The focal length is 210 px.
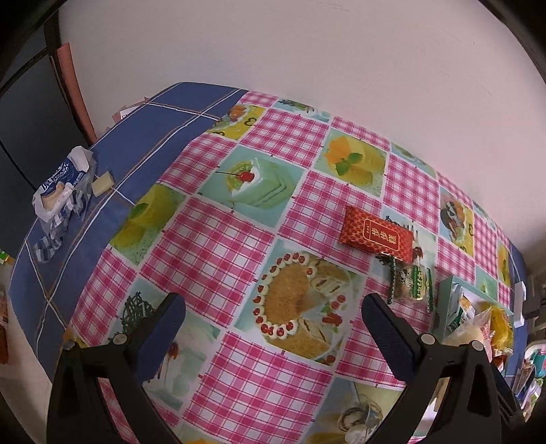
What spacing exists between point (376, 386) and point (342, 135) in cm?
39.6

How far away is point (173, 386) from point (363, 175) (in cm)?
38.7

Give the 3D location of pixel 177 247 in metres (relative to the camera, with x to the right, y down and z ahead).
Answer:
(-0.112, 0.016, 0.231)

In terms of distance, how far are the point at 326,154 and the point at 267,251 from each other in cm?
19.4

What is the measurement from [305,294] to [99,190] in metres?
0.34

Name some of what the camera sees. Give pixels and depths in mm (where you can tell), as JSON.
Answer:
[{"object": "red snack packet", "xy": [377, 235], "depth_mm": 250}, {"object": "small pale block", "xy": [101, 184], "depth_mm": 250}, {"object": "clear green-trimmed biscuit packet", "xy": [411, 284]}]

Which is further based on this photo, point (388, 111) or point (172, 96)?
point (172, 96)

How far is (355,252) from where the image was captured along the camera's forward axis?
24.9 cm

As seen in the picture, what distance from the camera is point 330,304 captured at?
0.715ft

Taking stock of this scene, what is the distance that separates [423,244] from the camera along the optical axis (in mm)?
265

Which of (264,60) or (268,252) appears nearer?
(268,252)

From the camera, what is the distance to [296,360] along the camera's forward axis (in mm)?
188

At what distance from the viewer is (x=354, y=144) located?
0.33 metres

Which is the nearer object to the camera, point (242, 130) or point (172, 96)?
point (242, 130)

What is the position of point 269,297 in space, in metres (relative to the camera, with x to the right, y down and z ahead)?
(-0.003, 0.067, 0.216)

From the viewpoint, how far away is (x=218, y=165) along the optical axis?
29.4cm

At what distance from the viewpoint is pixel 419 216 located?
28.5 centimetres

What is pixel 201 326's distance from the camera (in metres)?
0.20
